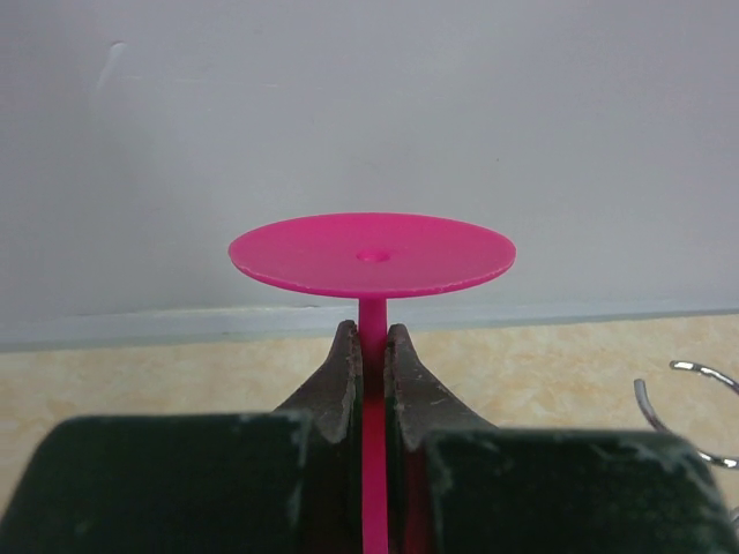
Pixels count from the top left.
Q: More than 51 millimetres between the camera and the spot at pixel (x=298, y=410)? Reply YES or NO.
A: YES
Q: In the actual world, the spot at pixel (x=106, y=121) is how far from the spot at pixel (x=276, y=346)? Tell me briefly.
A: Just about 237 millimetres.
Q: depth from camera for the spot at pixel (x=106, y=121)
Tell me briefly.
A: 309 millimetres.
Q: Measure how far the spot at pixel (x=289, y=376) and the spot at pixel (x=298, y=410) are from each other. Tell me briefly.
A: Looks like 351 millimetres.
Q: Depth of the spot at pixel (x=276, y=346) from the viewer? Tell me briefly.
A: 440 millimetres or so.
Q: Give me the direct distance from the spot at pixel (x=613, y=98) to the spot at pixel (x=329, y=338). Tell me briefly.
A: It's about 332 millimetres.
